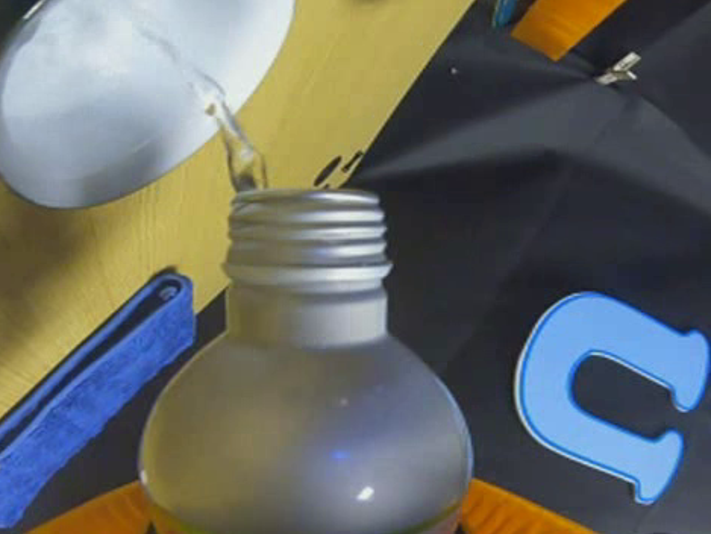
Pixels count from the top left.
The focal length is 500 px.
Estimate the distance between the camera and the spot at pixel x=458, y=167.
a: 67 cm
b: 15 cm
c: 32 cm
d: 7 cm
=> a: 67 cm
Can you see whether the spot at pixel x=237, y=478 or the spot at pixel x=505, y=449 is farther from the camera?
a: the spot at pixel x=237, y=478
b: the spot at pixel x=505, y=449
=> b: the spot at pixel x=505, y=449
Let me know the depth of the spot at pixel x=543, y=234.
a: 121 cm
b: 62 cm
c: 234 cm
=> b: 62 cm
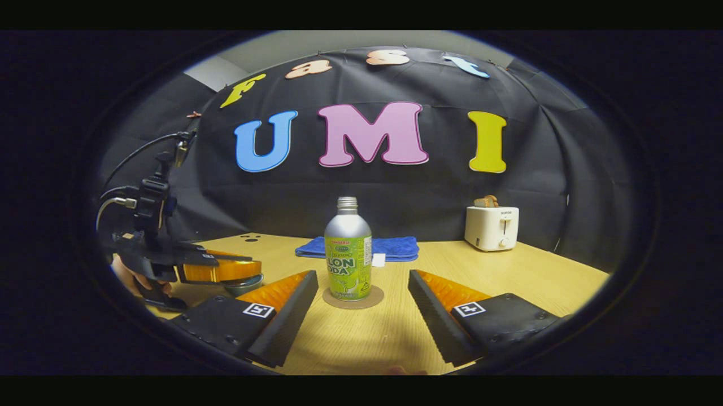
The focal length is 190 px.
Estimate the distance between the camera and the white toaster near x=491, y=227.
a: 39 cm
b: 14 cm
c: 65 cm
d: 23 cm
=> a: 39 cm
Can you see whether the round coaster near x=355, y=304 or the folded blue towel near x=390, y=247 is farther from the camera?
a: the folded blue towel
b: the round coaster
=> a: the folded blue towel
Let me know the depth of the spot at pixel x=290, y=79.
a: 108 cm
b: 53 cm
c: 26 cm
=> b: 53 cm
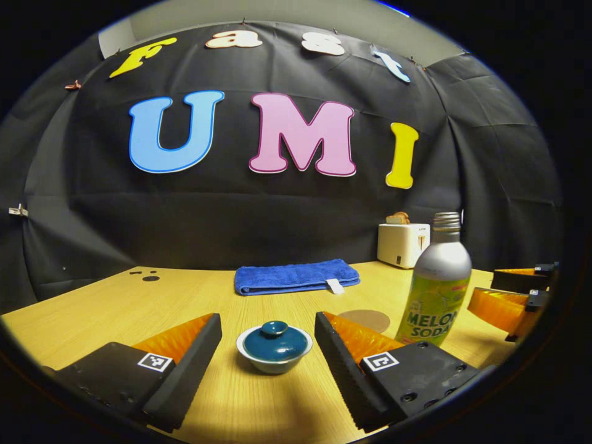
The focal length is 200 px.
Estimate the distance between the camera and the round brown coaster near x=365, y=320.
a: 18 cm
b: 76 cm
c: 47 cm
d: 29 cm
=> d: 29 cm
Can you see whether the spot at pixel x=129, y=293 or the spot at pixel x=332, y=222 is farther from the camera?
a: the spot at pixel x=129, y=293
b: the spot at pixel x=332, y=222
=> b: the spot at pixel x=332, y=222
Let me know the depth of the spot at pixel x=300, y=195.
a: 65 cm
b: 101 cm
=> a: 65 cm
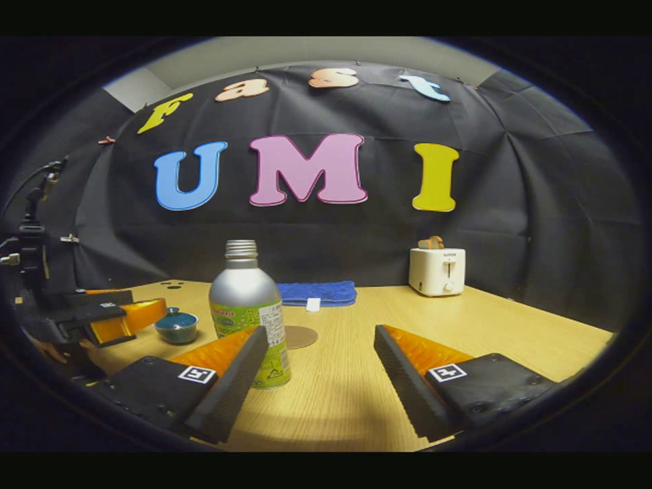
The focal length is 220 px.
Estimate the distance between the camera and the spot at pixel x=439, y=232.
a: 61 cm
b: 108 cm
=> a: 61 cm
Can you see whether the spot at pixel x=309, y=323 or the teacup near x=176, y=327 is farther from the camera?
a: the teacup near x=176, y=327
b: the spot at pixel x=309, y=323
=> b: the spot at pixel x=309, y=323
Let me know the depth of the bottle near x=249, y=309.
a: 16 cm
b: 7 cm
c: 4 cm
=> a: 16 cm
